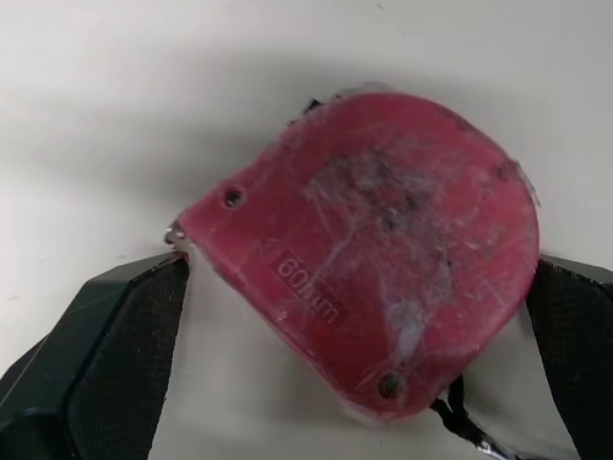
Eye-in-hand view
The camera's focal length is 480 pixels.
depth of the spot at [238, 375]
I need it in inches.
~3.8 in
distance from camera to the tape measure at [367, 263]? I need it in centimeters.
~8.2 cm
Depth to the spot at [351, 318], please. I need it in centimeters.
~7.9 cm
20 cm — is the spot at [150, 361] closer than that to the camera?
Yes
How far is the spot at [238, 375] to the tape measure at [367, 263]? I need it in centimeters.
~3.7 cm
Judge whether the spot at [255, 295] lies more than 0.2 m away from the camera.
No
